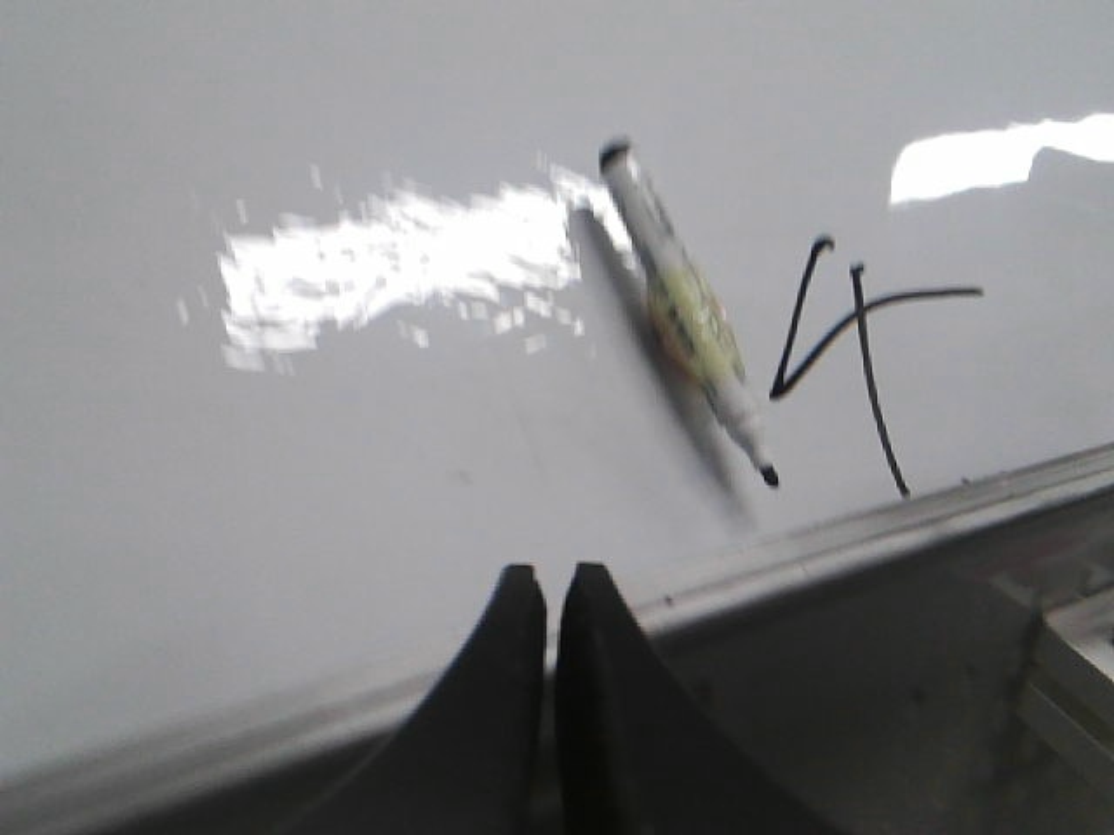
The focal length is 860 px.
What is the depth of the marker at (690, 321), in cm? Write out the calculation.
Actual size ≈ 13.7 cm
Endpoints: (604, 149), (773, 486)
Apparent size = sqrt((773 - 604)^2 + (486 - 149)^2) = 377 px
Depth = focal length * actual size / apparent size = 860 * 13.7 / 377 = 31.3 cm
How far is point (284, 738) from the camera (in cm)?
23.4
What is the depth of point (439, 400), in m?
0.284
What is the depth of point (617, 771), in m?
0.070
